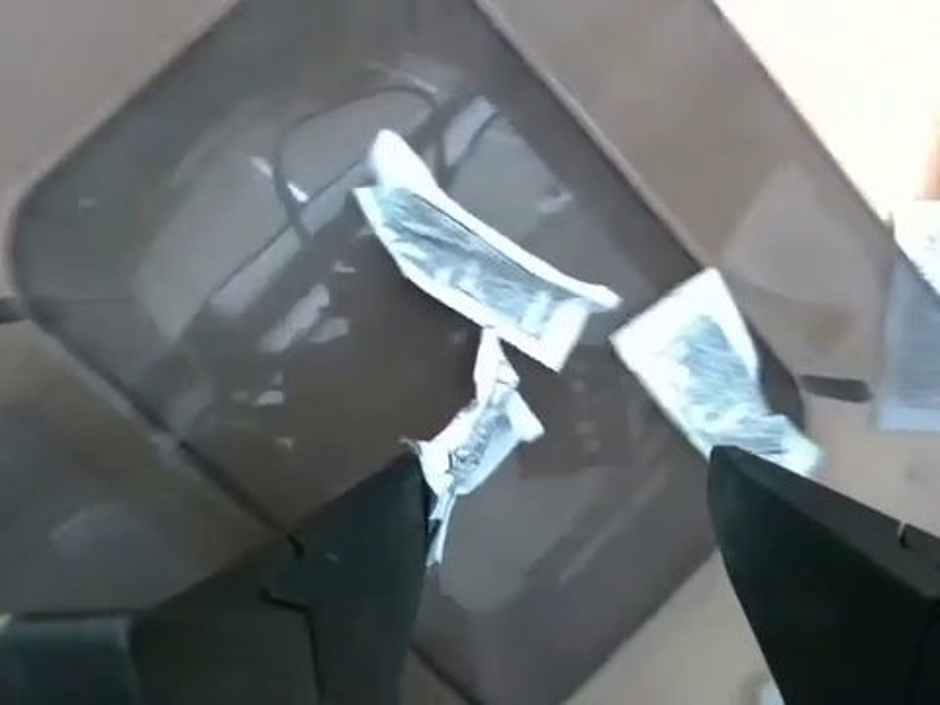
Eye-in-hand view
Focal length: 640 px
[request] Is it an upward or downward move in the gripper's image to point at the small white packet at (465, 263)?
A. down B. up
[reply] B
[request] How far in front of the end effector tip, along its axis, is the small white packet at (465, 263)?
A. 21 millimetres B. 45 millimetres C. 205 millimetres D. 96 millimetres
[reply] B
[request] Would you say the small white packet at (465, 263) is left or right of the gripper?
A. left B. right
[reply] A
